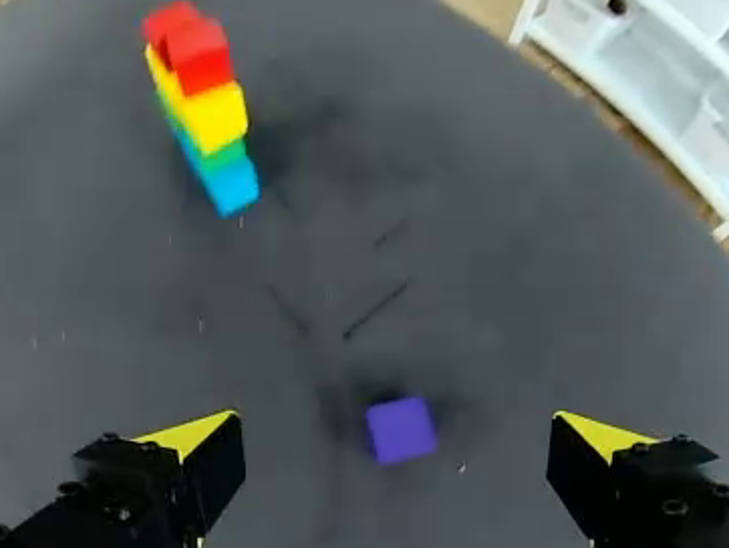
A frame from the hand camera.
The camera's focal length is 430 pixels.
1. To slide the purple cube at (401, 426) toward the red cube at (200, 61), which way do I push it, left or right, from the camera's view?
Left.
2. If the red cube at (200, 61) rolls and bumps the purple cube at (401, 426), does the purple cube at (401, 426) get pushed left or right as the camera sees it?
Right.
